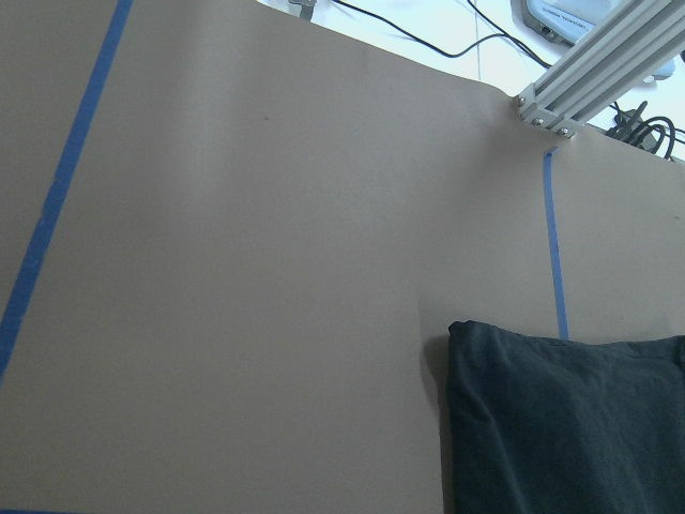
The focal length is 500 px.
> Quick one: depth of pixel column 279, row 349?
I'd estimate 329 mm.
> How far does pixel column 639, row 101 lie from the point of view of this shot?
About 789 mm.
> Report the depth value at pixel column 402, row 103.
The depth is 451 mm.
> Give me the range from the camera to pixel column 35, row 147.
About 316 mm.
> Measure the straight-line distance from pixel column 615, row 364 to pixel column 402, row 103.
Estimated: 297 mm.
